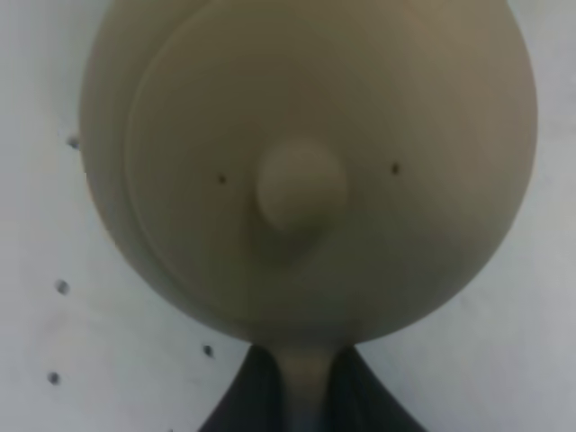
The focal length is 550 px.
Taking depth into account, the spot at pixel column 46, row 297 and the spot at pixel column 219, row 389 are 10.6 centimetres apart.
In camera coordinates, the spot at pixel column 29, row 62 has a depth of 25.8 centimetres.
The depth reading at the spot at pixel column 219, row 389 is 27.1 centimetres.
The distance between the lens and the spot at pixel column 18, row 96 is 26.5 centimetres.
